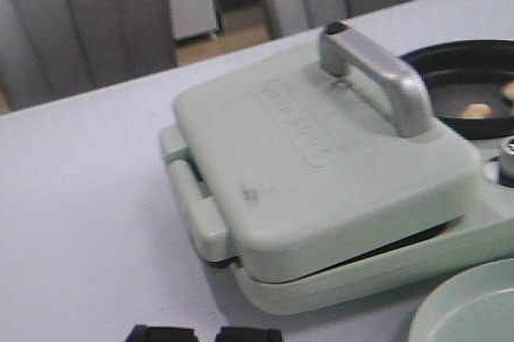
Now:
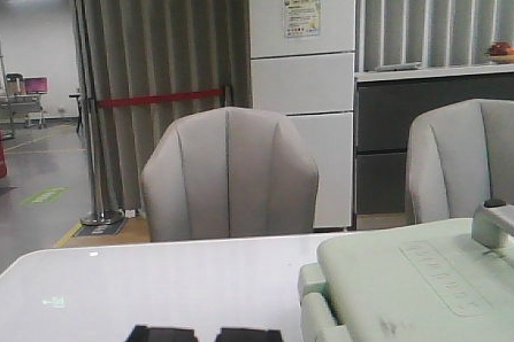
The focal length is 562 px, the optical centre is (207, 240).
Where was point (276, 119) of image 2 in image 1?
out of view
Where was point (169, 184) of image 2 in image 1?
[5, 28]
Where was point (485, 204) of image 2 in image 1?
[327, 31]
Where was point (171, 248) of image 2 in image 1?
[24, 117]
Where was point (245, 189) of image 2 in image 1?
[94, 17]
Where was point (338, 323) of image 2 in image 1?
[204, 194]
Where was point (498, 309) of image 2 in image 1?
[350, 152]
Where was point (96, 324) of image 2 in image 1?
out of view
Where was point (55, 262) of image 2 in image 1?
out of view
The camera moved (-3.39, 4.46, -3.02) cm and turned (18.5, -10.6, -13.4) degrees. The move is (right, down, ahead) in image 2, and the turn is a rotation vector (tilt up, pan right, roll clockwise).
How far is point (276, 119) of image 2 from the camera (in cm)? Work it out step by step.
Match in image 1: out of view, so can't triangulate
Estimated depth ≈ 160.4 cm
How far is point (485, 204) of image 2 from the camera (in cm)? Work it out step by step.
Match in image 1: (327, 31)
Lens distortion: small
With the camera's turn undone = (327, 31) rotated by (-18.5, 10.6, 13.4) degrees = (456, 259)
Parallax in y = 259 - 204 = 55 px
Pixels from centre = 259 - 240 = 19 px
Depth = (focal length × move down - pixels from centre × move ahead) / parallax = (562 × 4.46 - 19 × (-3.02)) / 55 = (2506.52 - (-57.38)) / 55 = 2563.9 / 55 = 46.6 cm
